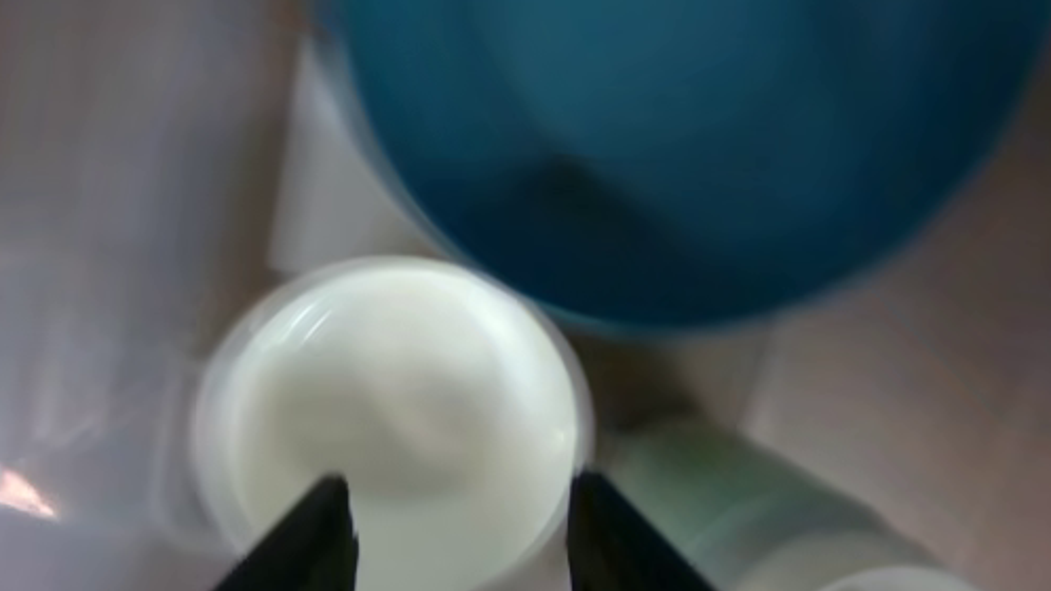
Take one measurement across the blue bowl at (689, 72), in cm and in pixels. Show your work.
Physical size ≈ 18.1 cm
Opposite edges: (364, 107), (1011, 107)
Size in the image = 1011 − 364 = 647 px
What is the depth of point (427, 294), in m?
0.26
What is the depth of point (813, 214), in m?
0.21
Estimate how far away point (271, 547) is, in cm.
7.2
